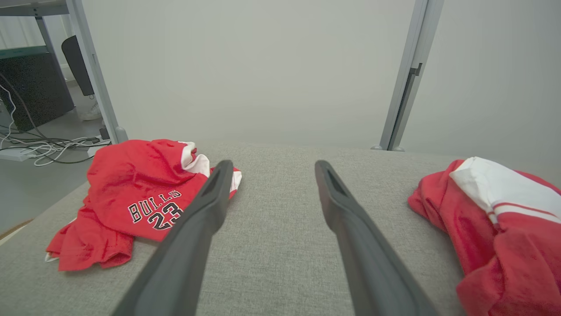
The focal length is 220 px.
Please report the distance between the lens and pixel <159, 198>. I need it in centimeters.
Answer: 27.5
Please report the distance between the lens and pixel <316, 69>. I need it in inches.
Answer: 24.8
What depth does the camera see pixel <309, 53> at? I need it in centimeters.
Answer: 61.2
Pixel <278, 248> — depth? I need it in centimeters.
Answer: 21.8
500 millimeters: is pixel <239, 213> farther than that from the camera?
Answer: Nope.
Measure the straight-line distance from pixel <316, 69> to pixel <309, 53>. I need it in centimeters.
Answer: 5.0
